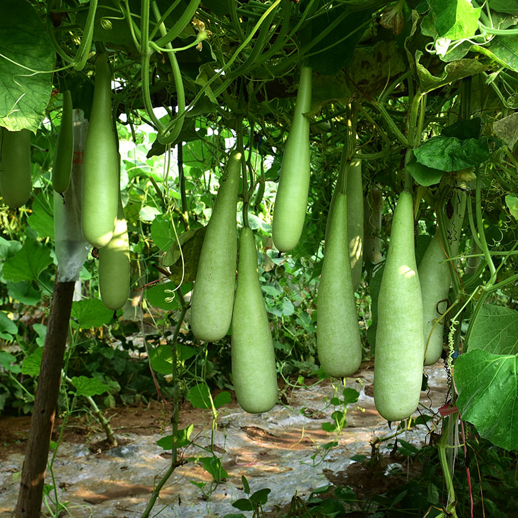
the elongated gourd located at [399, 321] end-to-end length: 41 cm.
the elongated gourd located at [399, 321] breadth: 8 cm.
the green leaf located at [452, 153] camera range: 157 cm.
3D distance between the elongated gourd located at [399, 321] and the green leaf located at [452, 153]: 32 cm.
